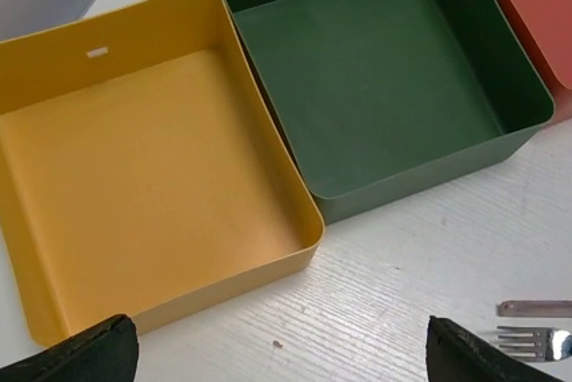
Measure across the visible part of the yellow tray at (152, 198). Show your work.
True size ≈ 20.5 cm
Edge pixels: (91, 19), (188, 313)
Size in the image = √((188 - 91)² + (313 - 19)²) = 310 px
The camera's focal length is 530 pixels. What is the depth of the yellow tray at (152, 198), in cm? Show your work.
Distance from the camera = focal length × true size / size in the image = 530 × 20.5 / 310 = 35.0 cm
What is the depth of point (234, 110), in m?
0.398
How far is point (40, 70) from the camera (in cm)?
36.2
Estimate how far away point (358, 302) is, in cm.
37.0
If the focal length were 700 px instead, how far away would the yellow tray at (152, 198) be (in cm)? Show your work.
Distance from the camera = focal length × true size / size in the image = 700 × 20.5 / 310 = 46.3 cm
